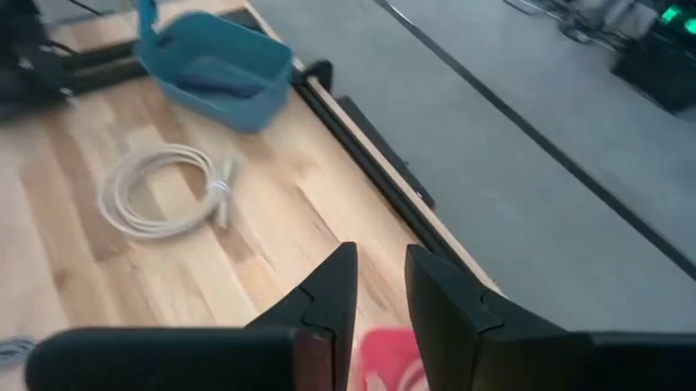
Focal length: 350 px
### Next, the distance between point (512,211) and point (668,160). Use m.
Roughly 1.11 m.

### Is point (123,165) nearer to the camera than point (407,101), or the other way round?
Point (123,165).

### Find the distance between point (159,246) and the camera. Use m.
Roughly 0.43 m.

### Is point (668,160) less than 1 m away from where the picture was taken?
No.

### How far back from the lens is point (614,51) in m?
Roughly 2.47 m.

